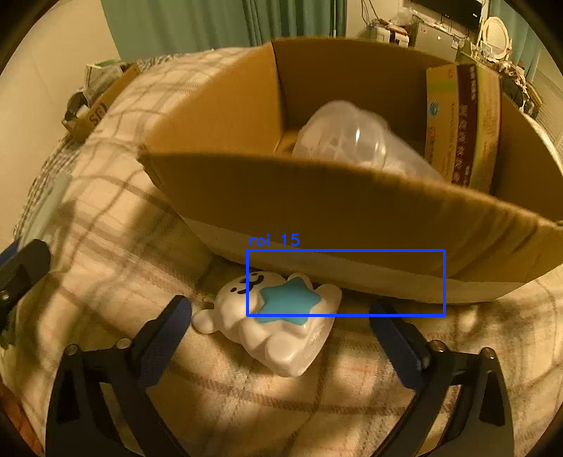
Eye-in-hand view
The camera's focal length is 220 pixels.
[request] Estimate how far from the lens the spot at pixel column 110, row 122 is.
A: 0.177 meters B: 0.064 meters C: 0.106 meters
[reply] A
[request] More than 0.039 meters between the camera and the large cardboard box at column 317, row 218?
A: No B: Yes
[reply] B
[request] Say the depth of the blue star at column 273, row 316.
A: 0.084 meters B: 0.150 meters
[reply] A
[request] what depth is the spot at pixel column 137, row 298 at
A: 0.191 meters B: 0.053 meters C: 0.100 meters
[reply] C
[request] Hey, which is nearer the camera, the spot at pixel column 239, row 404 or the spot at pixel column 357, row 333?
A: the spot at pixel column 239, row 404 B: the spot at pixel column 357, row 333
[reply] A
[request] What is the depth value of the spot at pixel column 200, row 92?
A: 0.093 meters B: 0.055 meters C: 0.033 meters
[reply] A
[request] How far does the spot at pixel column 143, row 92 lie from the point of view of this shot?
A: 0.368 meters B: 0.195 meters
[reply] B
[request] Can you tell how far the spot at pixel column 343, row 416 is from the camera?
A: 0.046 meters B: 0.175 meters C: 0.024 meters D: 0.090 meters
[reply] D
